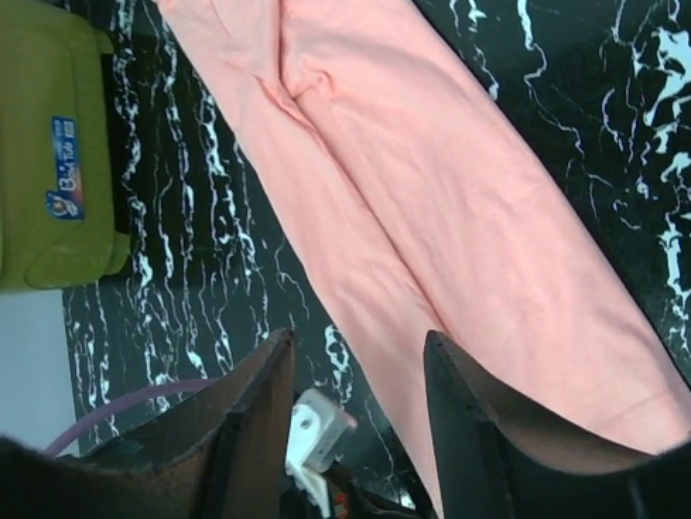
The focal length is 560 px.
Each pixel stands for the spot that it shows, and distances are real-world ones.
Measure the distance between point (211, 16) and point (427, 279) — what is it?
36.9 centimetres

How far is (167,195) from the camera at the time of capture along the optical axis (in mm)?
668

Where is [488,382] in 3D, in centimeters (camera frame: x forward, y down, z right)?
(10.2, 2.3, 2.7)

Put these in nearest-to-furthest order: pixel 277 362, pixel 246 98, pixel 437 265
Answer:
pixel 277 362 < pixel 437 265 < pixel 246 98

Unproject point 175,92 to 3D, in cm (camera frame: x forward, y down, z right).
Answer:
(64.9, -19.3, -19.6)

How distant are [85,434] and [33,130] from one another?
0.456 meters

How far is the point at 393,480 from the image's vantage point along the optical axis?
47.7 centimetres

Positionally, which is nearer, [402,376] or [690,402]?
[690,402]

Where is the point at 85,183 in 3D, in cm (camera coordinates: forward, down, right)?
(67.3, -9.1, -31.2)

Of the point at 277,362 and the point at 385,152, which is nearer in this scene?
the point at 277,362

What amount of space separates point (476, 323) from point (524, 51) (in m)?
0.201

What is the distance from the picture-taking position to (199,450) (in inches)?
2.80

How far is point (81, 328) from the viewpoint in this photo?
0.818m

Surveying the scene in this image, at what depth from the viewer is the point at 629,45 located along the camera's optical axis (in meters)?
0.348

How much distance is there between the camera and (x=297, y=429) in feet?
1.185

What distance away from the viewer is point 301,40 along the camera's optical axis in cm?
50.5

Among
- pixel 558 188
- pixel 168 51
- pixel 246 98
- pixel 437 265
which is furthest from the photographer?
pixel 168 51

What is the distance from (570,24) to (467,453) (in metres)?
0.370

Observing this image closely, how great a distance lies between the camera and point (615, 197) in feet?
1.170

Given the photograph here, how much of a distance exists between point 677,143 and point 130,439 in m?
0.360

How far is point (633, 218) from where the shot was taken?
35.0 centimetres

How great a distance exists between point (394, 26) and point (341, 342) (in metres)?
0.276

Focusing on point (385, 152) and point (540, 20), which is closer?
point (540, 20)
